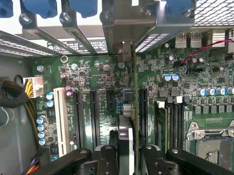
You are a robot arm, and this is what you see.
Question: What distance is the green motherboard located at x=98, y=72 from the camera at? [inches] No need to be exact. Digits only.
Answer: 7

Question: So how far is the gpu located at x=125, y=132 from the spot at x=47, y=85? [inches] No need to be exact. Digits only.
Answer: 5

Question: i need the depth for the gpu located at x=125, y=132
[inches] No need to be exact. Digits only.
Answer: 5

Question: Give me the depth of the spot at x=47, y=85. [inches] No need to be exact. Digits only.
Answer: 7

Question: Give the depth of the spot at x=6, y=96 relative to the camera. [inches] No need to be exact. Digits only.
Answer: 5

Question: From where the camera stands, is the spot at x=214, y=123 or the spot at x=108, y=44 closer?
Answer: spot at x=108, y=44

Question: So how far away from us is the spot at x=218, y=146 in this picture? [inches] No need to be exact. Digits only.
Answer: 8

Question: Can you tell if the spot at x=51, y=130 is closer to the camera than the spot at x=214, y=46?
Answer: Nope

